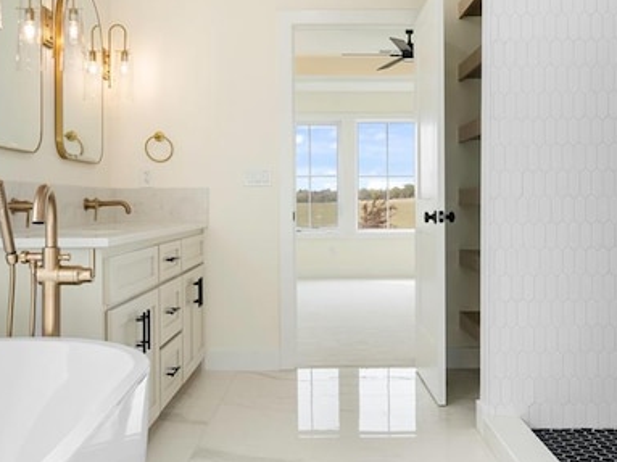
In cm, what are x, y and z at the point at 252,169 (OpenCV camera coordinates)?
(-33, -36, 397)

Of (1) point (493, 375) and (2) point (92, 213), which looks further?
(2) point (92, 213)

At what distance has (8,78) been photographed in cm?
270

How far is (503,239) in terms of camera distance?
2.67m

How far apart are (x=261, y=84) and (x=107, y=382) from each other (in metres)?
2.63

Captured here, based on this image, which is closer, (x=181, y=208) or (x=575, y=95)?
(x=575, y=95)

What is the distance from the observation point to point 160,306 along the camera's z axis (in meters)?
2.92

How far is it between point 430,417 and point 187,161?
2001 millimetres

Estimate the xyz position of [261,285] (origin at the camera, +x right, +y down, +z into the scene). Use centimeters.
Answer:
(-27, 32, 400)

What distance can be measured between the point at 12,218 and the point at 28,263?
762mm

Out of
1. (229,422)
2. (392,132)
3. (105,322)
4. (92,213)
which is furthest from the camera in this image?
(392,132)

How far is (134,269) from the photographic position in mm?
2575

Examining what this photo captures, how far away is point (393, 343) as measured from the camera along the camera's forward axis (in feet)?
15.4

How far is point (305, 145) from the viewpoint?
8767mm

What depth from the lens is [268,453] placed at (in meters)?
2.64

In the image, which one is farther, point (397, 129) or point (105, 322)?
point (397, 129)

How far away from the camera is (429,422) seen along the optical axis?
117 inches

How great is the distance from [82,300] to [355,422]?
1.34 metres

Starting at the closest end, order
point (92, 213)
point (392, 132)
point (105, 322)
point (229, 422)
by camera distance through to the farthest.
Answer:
point (105, 322), point (229, 422), point (92, 213), point (392, 132)

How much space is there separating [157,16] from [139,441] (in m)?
3.13

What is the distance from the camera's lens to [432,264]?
329 cm

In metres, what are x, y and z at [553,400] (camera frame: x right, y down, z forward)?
(0.98, 0.67, 2.68)

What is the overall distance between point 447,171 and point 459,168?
8cm
